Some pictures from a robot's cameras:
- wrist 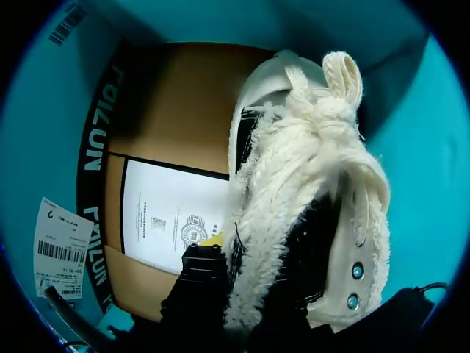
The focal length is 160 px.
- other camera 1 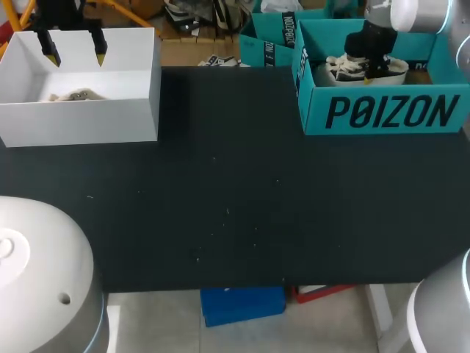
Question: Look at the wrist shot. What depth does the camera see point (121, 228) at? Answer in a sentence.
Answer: The camera depth at point (121, 228) is 131 millimetres.

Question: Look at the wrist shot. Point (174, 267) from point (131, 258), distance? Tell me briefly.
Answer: Straight-line distance, point (174, 267) to point (131, 258): 58 millimetres.

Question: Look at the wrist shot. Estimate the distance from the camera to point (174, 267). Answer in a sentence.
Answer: Relative to the camera, point (174, 267) sits at a depth of 131 millimetres.

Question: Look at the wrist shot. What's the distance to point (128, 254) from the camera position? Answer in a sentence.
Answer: Relative to the camera, point (128, 254) sits at a depth of 131 millimetres.

